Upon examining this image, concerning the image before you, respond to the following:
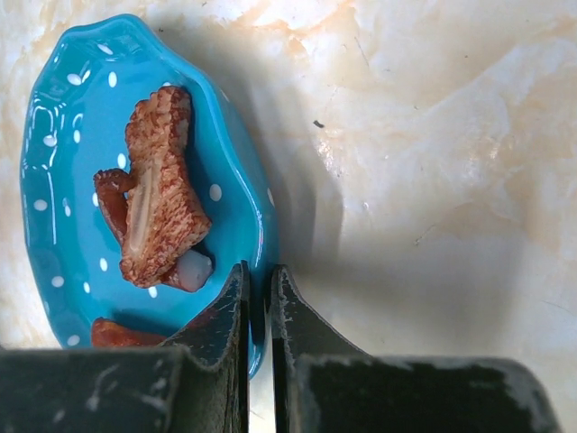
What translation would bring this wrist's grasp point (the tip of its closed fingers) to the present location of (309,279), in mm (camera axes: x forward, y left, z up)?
(0, -17, -2)

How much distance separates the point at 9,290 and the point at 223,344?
364mm

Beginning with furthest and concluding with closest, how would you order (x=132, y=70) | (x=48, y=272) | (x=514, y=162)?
(x=48, y=272), (x=132, y=70), (x=514, y=162)

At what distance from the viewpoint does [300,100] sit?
0.14 m

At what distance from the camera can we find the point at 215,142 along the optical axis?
0.15m

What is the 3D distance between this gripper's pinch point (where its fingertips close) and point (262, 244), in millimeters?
24

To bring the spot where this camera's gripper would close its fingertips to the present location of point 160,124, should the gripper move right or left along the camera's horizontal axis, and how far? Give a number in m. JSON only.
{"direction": "left", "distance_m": 0.041}

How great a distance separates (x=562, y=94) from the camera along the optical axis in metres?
0.10

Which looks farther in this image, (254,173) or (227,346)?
(254,173)

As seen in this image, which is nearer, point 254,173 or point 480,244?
point 480,244

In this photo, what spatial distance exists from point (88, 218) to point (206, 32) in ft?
0.43

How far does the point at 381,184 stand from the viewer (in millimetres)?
127

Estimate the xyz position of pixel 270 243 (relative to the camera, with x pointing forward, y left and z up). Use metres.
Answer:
(0.131, 0.006, -0.009)

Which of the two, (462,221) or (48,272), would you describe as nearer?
(462,221)

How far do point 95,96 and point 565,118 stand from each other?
20.4 cm

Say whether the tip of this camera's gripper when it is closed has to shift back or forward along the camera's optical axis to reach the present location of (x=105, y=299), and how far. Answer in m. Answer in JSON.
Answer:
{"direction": "forward", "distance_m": 0.077}

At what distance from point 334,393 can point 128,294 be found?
7.88 inches

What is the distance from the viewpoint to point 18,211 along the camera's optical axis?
1.002 feet

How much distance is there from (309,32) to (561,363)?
125 millimetres

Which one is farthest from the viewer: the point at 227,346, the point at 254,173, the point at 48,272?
the point at 48,272

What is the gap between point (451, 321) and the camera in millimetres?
120

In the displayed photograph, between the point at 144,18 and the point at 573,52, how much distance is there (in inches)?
6.83

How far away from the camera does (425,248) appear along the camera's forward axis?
122 mm

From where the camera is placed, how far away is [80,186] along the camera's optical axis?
0.738 ft

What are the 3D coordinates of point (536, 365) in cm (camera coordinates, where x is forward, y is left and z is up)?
(10.8, -6.8, -4.1)

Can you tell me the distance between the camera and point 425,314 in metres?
0.12

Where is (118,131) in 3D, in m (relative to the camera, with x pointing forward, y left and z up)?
(0.195, 0.087, 0.043)
